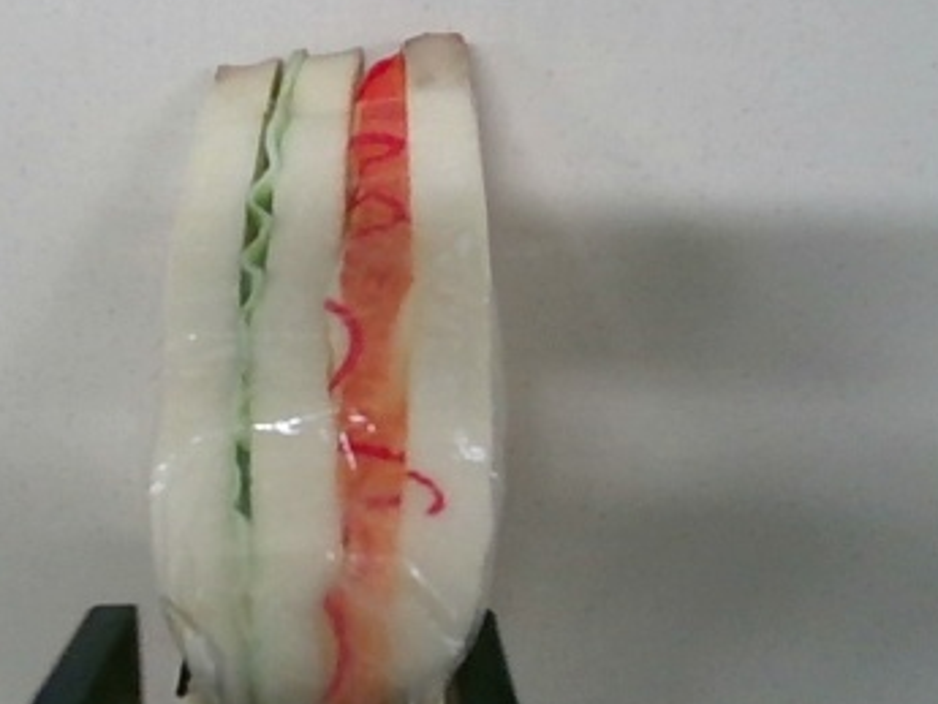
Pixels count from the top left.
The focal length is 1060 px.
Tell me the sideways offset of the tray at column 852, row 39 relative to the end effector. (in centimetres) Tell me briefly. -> Just about 9.7 centimeters to the right.
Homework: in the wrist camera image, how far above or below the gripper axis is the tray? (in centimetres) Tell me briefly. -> 9.7 centimeters up in the tool frame.
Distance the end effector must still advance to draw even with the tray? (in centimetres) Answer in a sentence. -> That'd be 3.8 centimeters.
